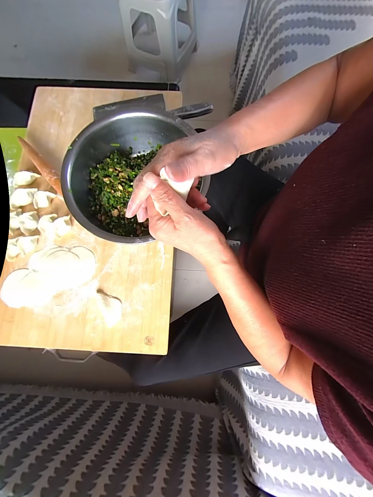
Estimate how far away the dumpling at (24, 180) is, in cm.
45.0
